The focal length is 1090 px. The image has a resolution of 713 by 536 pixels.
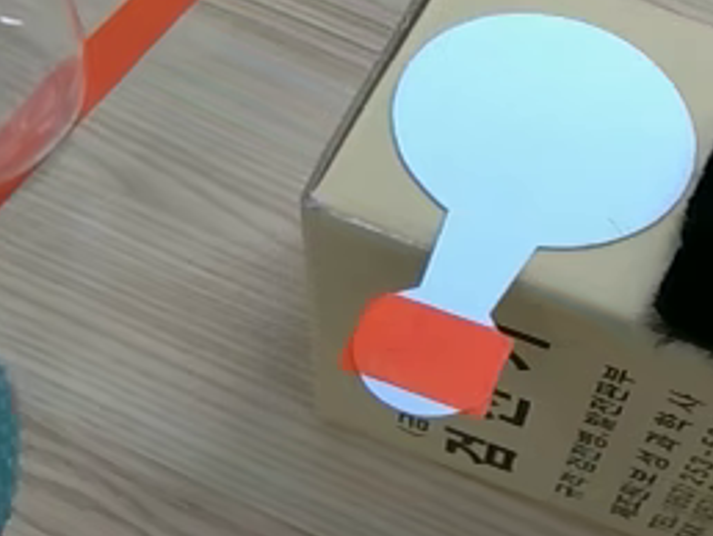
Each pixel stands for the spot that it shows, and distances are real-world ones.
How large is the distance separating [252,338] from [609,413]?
127 mm

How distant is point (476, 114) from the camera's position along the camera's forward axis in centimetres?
25.2

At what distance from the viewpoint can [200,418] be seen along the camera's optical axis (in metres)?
0.323

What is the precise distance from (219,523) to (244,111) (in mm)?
152

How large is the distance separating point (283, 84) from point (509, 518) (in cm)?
17.9

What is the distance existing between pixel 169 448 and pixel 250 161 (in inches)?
4.25

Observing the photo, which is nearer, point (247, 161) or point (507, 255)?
point (507, 255)

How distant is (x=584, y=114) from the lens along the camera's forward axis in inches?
9.93

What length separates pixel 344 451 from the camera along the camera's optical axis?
1.039 ft

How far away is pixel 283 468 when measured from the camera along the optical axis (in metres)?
0.314

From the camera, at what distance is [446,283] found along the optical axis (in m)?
0.224

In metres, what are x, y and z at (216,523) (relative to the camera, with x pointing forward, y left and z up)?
(0.304, 0.038, -0.071)

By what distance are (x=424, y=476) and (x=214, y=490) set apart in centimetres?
5.9

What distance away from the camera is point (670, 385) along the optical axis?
0.756ft

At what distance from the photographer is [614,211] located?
0.236 m

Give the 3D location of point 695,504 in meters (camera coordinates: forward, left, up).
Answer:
(0.266, -0.087, -0.061)

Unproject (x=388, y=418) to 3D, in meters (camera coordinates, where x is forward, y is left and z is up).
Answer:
(0.302, -0.009, -0.042)

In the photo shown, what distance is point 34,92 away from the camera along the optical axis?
34.9 cm

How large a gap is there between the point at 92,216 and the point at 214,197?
0.038 meters
